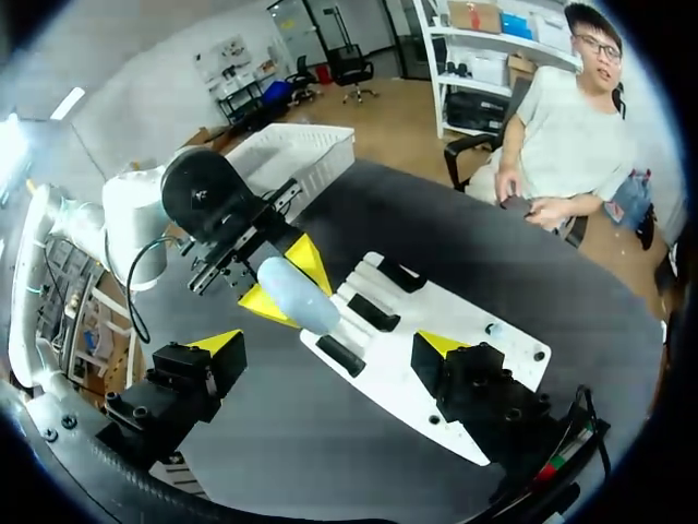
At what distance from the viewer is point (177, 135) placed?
3041 mm

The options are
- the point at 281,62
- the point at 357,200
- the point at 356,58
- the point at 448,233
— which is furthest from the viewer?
the point at 281,62

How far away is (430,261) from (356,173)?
0.258m

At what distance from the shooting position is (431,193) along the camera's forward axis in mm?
375

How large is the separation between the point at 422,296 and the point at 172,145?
15.215ft

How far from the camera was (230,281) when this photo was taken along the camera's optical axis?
167 millimetres

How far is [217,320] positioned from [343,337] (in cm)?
22.9

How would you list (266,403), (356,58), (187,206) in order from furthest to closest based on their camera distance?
(356,58), (266,403), (187,206)

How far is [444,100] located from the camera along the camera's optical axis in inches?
58.05

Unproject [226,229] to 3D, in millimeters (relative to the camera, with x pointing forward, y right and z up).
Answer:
(179, -93, 21)

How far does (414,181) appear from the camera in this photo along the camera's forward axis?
403mm

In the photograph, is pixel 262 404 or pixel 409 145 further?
pixel 409 145

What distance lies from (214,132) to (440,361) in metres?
4.432

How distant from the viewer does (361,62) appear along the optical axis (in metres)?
2.269

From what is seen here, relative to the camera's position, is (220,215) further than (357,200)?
No

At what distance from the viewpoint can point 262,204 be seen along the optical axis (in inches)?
7.34

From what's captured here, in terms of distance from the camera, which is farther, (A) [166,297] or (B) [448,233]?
(A) [166,297]

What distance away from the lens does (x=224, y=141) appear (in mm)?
2313

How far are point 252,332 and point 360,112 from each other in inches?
111.16

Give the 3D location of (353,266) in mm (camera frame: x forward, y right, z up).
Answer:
(338, 25, -18)

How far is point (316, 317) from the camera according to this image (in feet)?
0.394

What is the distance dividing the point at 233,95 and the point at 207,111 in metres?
0.605

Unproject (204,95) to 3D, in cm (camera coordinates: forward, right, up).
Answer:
(298.0, -243.5, 293.7)
